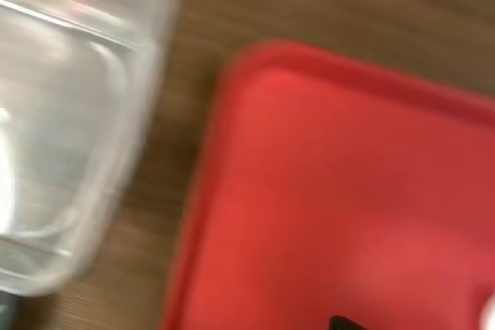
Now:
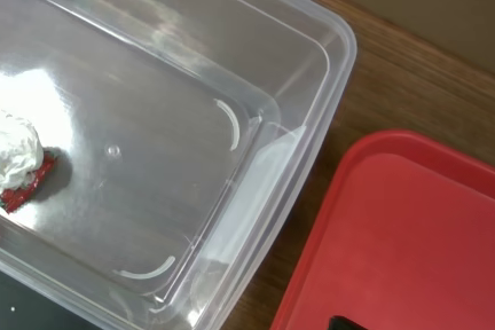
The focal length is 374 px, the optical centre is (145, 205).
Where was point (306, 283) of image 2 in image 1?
[212, 210]
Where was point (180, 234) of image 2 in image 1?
[73, 183]
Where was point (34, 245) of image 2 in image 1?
out of view
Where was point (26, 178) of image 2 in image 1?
out of view
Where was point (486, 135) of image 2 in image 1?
[366, 36]
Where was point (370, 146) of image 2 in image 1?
[252, 62]
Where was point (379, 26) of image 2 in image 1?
out of view
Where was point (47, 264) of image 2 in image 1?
out of view
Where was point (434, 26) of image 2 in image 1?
out of view
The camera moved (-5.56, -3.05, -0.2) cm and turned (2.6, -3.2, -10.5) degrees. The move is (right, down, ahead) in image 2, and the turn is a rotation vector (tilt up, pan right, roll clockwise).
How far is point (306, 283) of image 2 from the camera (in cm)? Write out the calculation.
In image 1: (212, 210)
Lens distortion: small
Without the rotation = (212, 210) rotated by (-2.6, 3.2, 10.5) degrees = (230, 241)
Parallax in x = 230 - 306 = -76 px
Pixels from centre = 230 - 145 = 85 px
Depth = (focal length * move right - pixels from centre * move ahead) / parallax = (374 * (-5.56) - 85 * (-0.2)) / (-76) = (-2079.44 - (-17)) / (-76) = -2062.44 / (-76) = 27.1 cm
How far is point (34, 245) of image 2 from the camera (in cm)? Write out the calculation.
In image 1: out of view, so can't triangulate
Depth by eye ≈ 25.8 cm
